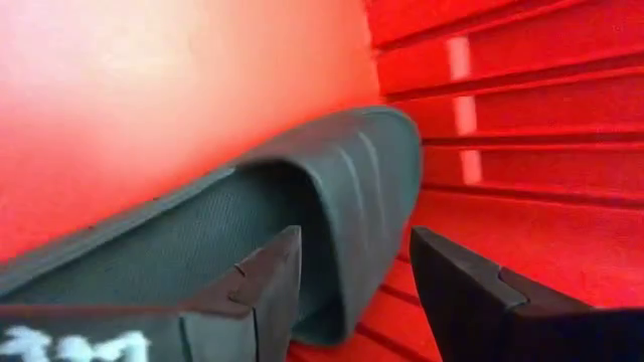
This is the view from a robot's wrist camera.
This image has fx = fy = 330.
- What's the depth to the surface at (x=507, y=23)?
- 163 mm
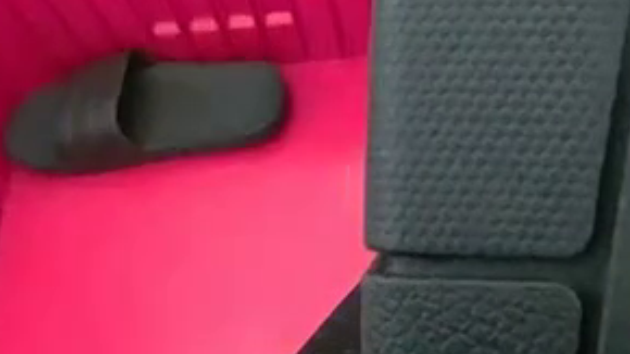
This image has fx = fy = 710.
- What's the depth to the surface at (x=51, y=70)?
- 638 mm
